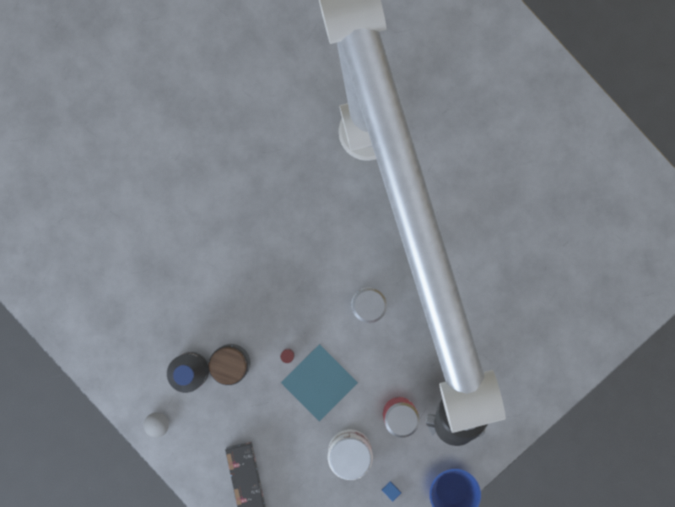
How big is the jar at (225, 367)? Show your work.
True size ≈ 6.5 cm
Edges: (214, 379), (244, 349)
Apparent size = √((244 − 214)² + (379 − 349)²) = 42 px
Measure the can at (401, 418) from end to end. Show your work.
True size ≈ 6.3 cm
Edges: (395, 398), (407, 436)
Apparent size = √((407 − 395)² + (436 − 398)²) = 40 px
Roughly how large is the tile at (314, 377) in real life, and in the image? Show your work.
True size ≈ 8.7 cm
Edges: (300, 363), (339, 402)
Apparent size = √((339 − 300)² + (402 − 363)²) = 55 px
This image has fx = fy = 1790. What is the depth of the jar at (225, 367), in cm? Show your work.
Depth = focal length × true size ÷ apparent size = 1790 × 6.5 ÷ 42 = 277.0 cm
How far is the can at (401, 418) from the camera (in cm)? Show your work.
Depth = focal length × true size ÷ apparent size = 1790 × 6.3 ÷ 40 = 281.9 cm
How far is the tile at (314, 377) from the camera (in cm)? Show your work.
Depth = focal length × true size ÷ apparent size = 1790 × 8.7 ÷ 55 = 283.1 cm
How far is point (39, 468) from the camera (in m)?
3.50
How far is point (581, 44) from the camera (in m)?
3.50
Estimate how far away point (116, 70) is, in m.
2.85
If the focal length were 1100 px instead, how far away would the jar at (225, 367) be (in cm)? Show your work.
Depth = focal length × true size ÷ apparent size = 1100 × 6.5 ÷ 42 = 170.2 cm
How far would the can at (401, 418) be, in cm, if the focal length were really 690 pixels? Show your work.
Depth = focal length × true size ÷ apparent size = 690 × 6.3 ÷ 40 = 108.7 cm
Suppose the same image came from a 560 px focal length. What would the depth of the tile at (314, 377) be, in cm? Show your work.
Depth = focal length × true size ÷ apparent size = 560 × 8.7 ÷ 55 = 88.6 cm
